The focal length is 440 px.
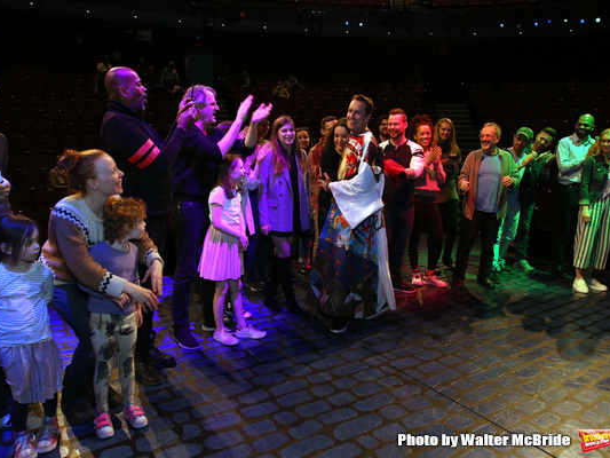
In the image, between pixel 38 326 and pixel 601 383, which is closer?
pixel 38 326

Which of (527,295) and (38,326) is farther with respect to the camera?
(527,295)

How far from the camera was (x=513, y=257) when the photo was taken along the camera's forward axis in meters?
6.04

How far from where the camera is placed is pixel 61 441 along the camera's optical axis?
2.18 m

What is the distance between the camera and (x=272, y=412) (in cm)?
246

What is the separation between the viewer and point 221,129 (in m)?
3.38

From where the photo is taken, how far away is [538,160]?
5283 mm

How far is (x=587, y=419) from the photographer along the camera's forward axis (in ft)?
8.19

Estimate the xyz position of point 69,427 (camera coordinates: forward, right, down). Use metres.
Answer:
(2.30, -1.24, 1.04)

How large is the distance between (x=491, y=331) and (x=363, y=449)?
6.33 feet

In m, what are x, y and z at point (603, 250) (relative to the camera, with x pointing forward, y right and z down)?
(4.68, 3.07, 0.22)

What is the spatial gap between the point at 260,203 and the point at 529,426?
8.12ft

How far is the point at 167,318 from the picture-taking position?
3.75 meters

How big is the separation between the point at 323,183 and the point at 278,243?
2.06 ft

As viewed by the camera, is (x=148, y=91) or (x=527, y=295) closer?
(x=527, y=295)

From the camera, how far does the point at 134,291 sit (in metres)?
2.12

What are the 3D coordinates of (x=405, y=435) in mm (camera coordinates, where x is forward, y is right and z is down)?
(2288, 513, 1054)

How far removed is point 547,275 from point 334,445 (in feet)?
13.4

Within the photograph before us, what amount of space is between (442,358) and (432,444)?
995mm

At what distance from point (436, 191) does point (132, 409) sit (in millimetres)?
3668

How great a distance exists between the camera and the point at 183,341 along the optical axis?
3.17 m

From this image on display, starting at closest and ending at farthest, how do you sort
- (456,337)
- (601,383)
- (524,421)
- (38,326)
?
(38,326), (524,421), (601,383), (456,337)

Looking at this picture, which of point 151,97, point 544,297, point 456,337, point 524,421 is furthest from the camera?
point 151,97
